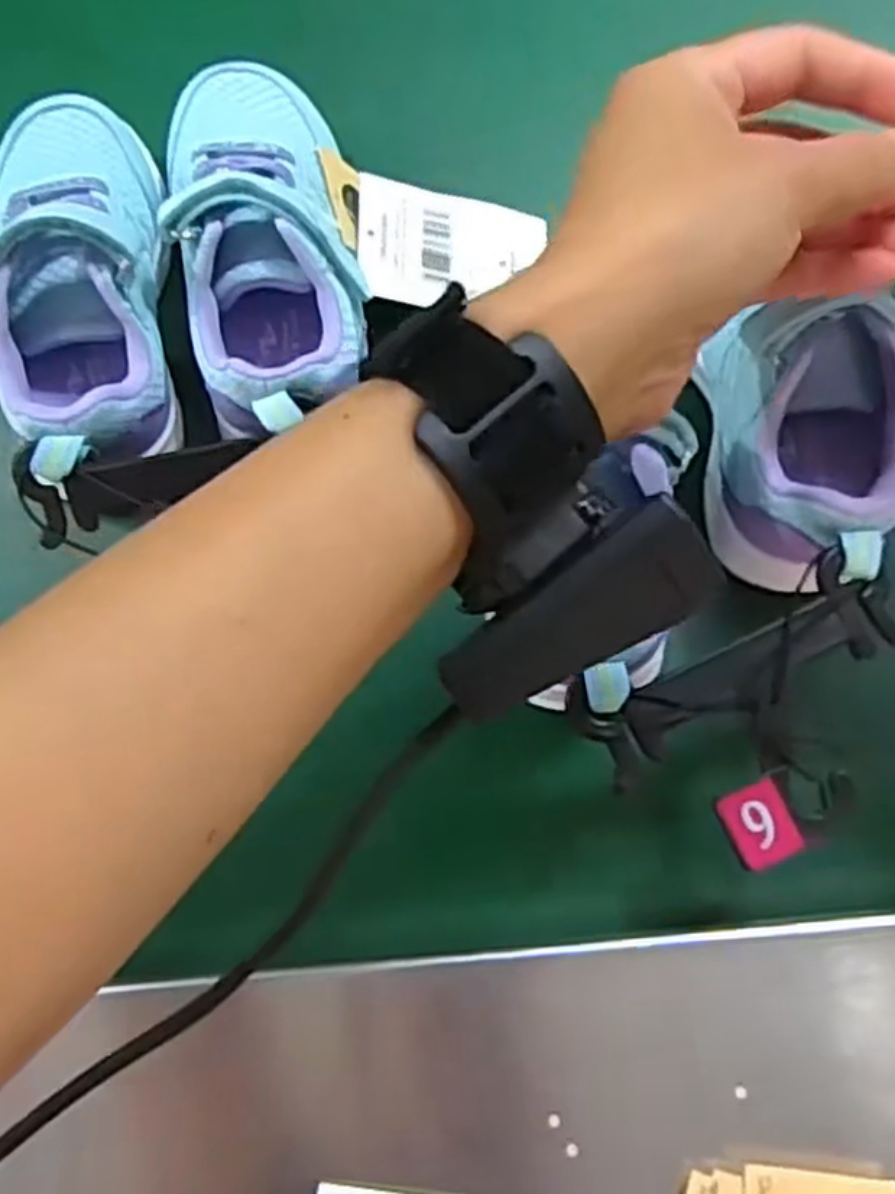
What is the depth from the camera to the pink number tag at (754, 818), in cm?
27.7
